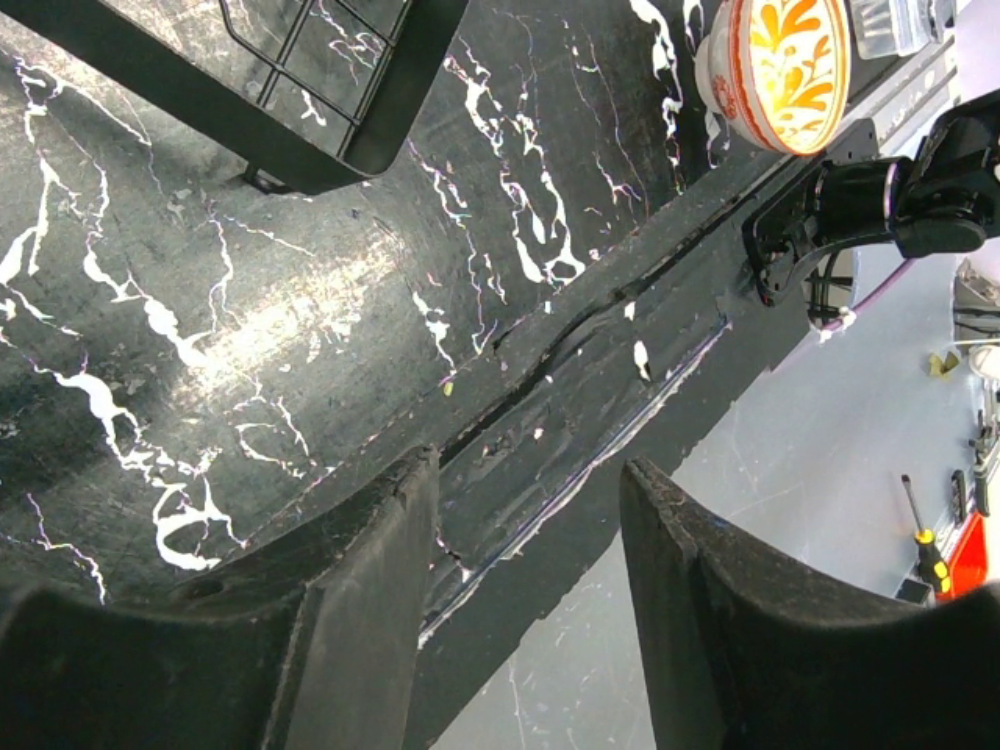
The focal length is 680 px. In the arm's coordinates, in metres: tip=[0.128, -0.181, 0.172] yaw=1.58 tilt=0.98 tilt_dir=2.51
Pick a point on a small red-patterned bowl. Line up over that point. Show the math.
Small red-patterned bowl: pixel (775, 53)
Spot straight below the gripper: (260, 381)
Offset right in the picture ≈ 0.327 m
Offset up in the picture ≈ 0.185 m
Picture right, in the arm's axes = (cos(yaw), sin(yaw)) = (cos(1.58), sin(1.58)) = (-0.009, 1.000)
Picture up, in the arm's axes = (-sin(yaw), cos(yaw)) = (-1.000, -0.009)
Move = offset right × picture right + offset up × picture up = 0.327 × (-0.009, 1.000) + 0.185 × (-1.000, -0.009) = (-0.188, 0.325) m
Goal = tip + move = (0.128, -0.181) + (-0.188, 0.325) = (-0.060, 0.144) m
Length of the move = √((-0.188)² + 0.325²) = 0.375 m
Lined up before the move (within 0.02 m)? 0.375 ≥ 0.02, so no
